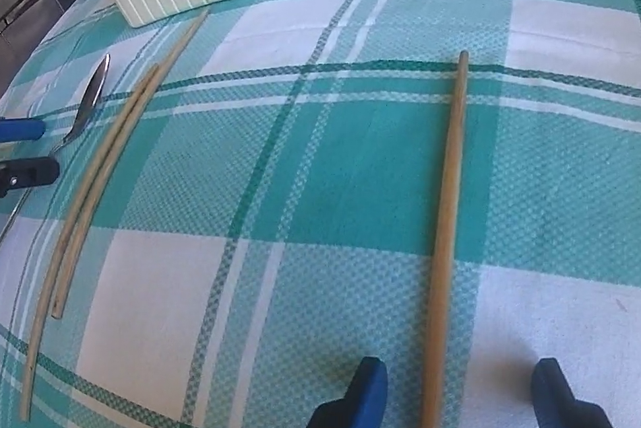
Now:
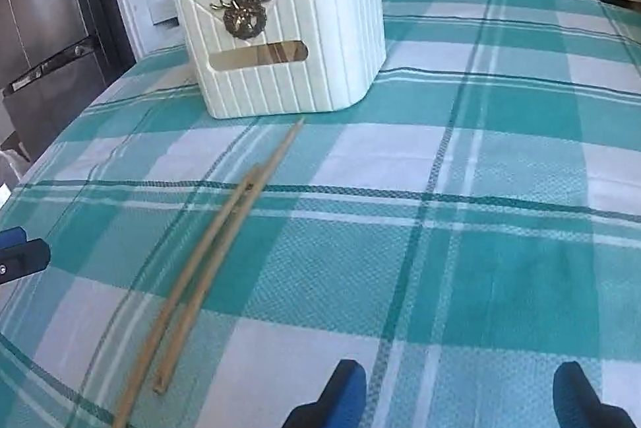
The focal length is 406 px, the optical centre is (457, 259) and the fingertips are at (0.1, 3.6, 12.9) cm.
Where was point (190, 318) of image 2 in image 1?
[81, 237]
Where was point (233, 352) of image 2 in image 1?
[108, 267]
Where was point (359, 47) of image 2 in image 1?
out of view
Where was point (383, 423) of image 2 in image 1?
[220, 338]
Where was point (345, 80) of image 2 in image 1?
out of view
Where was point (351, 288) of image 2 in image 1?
[210, 183]
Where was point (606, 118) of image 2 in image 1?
out of view
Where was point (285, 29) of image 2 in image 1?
out of view
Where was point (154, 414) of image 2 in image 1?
[54, 340]
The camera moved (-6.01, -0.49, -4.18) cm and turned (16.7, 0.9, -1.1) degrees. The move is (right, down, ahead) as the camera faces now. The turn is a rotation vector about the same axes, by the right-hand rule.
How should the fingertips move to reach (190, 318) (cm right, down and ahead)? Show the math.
In image 1: (81, 237)
Lens distortion: too large to triangulate
Depth: about 18.1 cm
Right of the camera: about -14.3 cm
Down from the camera: about 3.1 cm
Offset = (right, down, depth) - fingertips = (-14.3, 3.1, 18.1) - (0.1, 3.6, 12.9) = (-14.4, -0.5, 5.2) cm
Is that point where the fingertips would close? no
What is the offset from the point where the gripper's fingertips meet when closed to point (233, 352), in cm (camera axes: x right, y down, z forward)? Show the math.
In image 1: (108, 267)
Lens distortion: too large to triangulate
Depth: about 17.3 cm
Right of the camera: about -11.0 cm
Down from the camera: about 4.5 cm
Offset = (right, down, depth) - fingertips = (-11.0, 4.5, 17.3) - (0.1, 3.6, 12.9) = (-11.1, 0.9, 4.4) cm
Is that point where the fingertips would close? no
